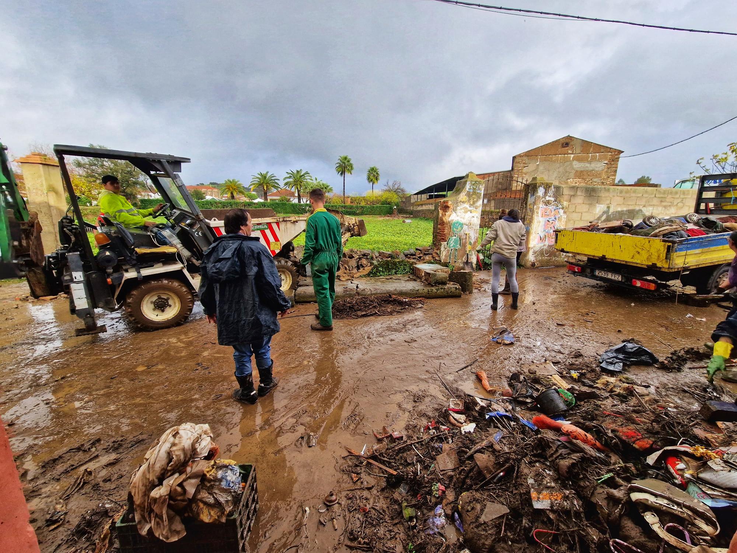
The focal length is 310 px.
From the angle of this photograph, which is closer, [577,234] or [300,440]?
[300,440]

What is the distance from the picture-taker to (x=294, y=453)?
2.42 metres

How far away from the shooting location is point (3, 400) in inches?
126

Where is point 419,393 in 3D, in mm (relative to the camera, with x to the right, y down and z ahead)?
(525, 1201, 3164)

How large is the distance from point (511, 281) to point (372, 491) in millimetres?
4826

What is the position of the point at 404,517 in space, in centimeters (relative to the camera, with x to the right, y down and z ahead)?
(22, 147, 188)

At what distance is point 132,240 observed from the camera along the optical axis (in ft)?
15.3

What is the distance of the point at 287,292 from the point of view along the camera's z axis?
6785mm

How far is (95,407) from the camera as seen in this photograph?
305 centimetres

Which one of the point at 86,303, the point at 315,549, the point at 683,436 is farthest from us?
the point at 86,303

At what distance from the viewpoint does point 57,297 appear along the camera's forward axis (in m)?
6.90

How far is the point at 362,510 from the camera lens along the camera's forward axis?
1.93 metres

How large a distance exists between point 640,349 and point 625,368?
37cm

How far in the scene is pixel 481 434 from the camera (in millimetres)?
2496

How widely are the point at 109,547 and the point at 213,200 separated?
4389 centimetres

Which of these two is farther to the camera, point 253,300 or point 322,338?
point 322,338

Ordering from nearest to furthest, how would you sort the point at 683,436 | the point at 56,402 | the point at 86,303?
the point at 683,436 → the point at 56,402 → the point at 86,303

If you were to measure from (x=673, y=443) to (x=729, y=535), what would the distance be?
2.46 feet

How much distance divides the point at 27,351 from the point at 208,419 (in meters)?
3.61

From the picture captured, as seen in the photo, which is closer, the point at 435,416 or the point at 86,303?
the point at 435,416

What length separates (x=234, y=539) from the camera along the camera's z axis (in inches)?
60.9

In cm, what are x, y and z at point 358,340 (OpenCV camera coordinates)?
(-14, 94, 453)

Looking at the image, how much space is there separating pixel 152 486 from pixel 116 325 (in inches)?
198
